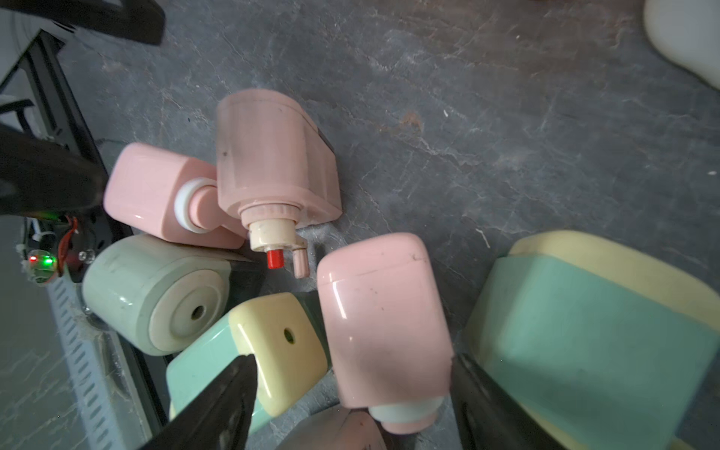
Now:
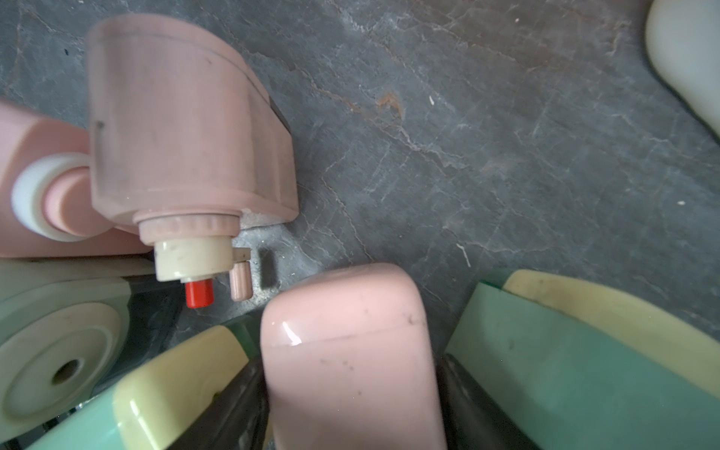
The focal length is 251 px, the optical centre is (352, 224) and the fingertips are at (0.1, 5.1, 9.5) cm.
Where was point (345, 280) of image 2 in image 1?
[370, 239]
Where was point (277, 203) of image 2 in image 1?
[324, 200]
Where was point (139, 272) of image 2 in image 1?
[235, 259]
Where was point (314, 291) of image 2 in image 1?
[349, 248]
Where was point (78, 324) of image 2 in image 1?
[204, 282]
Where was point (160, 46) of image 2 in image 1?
[254, 106]
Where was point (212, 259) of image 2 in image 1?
[283, 234]
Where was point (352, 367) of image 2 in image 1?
[376, 291]
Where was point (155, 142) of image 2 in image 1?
[252, 160]
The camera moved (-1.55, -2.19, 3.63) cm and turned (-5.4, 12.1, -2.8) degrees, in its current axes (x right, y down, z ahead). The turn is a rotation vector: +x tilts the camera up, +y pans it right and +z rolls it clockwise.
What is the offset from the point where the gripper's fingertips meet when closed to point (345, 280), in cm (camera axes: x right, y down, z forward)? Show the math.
Same point in image 1: (370, 239)
Lens distortion: small
Corrected for the turn = (370, 239) rotated by (5.4, -12.1, 2.8) degrees = (317, 215)
Disparity in y = 215 - 280 = -65 px
Pixels from centre = 215 - 224 = -9 px
Depth = (focal length × move down - pixels from centre × move ahead) / disparity = (251 × (-2.19) - (-9) × 3.63) / (-65) = (-549.69 - (-32.67)) / (-65) = -517.02 / (-65) = 8.0 cm
Right of the camera = (x - centre x) × depth / focal length = (345 - 352) × 8.0 / 251 = -0.2 cm
Down from the camera = (y - centre y) × depth / focal length = (280 - 224) × 8.0 / 251 = 1.8 cm
Offset = (right, down, depth) - fingertips = (-0.2, 1.8, 8.0) - (0.1, 5.1, 9.5) = (-0.3, -3.3, -1.5) cm
If I closed now, would that point be between the fingertips? no
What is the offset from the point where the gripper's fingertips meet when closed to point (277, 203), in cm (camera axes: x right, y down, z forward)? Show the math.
Same point in image 1: (324, 200)
Lens distortion: small
Corrected for the turn = (324, 200) rotated by (5.4, -12.1, 2.8) degrees = (269, 171)
Disparity in y = 171 - 203 = -32 px
Pixels from centre = 171 - 224 = -53 px
Depth = (focal length × move down - pixels from centre × move ahead) / disparity = (251 × (-2.19) - (-53) × 3.63) / (-32) = (-549.69 - (-192.39)) / (-32) = -357.3 / (-32) = 11.2 cm
Right of the camera = (x - centre x) × depth / focal length = (277 - 352) × 11.2 / 251 = -3.3 cm
Down from the camera = (y - centre y) × depth / focal length = (203 - 224) × 11.2 / 251 = -0.9 cm
Offset = (right, down, depth) - fingertips = (-3.3, -0.9, 11.2) - (0.1, 5.1, 9.5) = (-3.4, -6.0, 1.7) cm
If I closed now, would that point be between the fingertips? no
